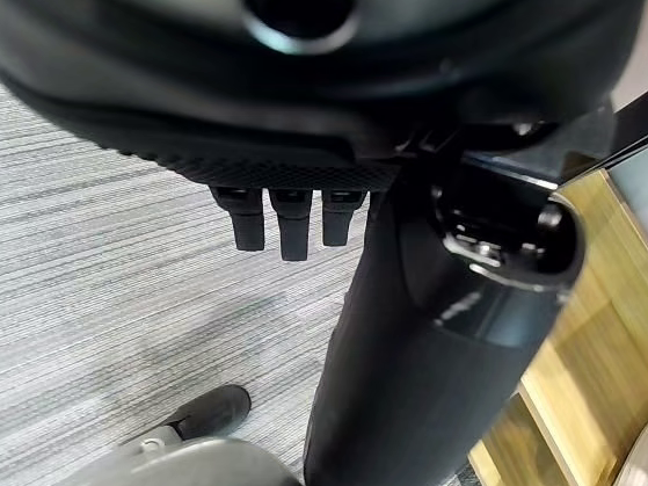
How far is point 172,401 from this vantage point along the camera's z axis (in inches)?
19.06

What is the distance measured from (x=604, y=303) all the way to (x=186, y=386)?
0.560 m

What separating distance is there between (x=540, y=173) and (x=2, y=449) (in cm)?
61.3

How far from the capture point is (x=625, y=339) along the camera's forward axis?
16.48 inches

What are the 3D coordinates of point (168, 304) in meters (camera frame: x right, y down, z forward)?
(-0.225, 0.090, 0.515)

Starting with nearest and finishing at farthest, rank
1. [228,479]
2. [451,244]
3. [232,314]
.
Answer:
[451,244] < [228,479] < [232,314]

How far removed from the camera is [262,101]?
0.175 feet

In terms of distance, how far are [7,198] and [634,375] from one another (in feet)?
2.740

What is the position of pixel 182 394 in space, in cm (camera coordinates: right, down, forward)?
(-19.7, 21.2, 49.0)

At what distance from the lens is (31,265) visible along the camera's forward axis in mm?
479

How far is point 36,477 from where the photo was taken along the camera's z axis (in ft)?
1.381

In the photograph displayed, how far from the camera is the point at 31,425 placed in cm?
43.3

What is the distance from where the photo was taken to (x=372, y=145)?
0.062 m

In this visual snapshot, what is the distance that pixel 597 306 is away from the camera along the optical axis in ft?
1.384

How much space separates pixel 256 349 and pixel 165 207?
10.25 inches

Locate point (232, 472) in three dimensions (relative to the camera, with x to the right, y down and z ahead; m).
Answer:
(-0.031, 0.078, 0.118)

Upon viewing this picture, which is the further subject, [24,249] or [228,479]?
[24,249]

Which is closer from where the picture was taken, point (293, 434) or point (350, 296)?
point (350, 296)

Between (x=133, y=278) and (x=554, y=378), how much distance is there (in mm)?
552

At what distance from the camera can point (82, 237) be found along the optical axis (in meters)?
0.506

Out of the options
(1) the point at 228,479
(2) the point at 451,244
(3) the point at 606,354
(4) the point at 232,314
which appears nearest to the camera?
(2) the point at 451,244

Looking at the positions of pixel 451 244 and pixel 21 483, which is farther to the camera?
pixel 21 483

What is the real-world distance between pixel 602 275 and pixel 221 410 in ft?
1.716
